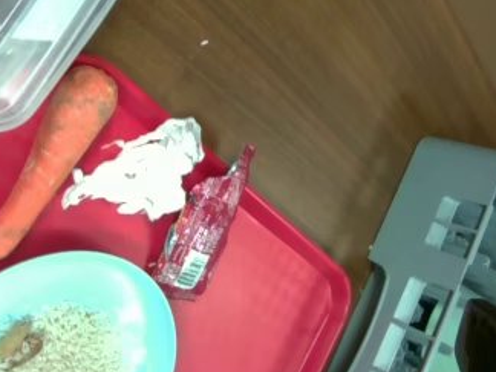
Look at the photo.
1. How much more forward travel do the fingers need to be level with the red snack wrapper located at (198, 233)? (in centimeters)
23.9
2. can u tell if the red snack wrapper located at (198, 233) is left or right of gripper
left
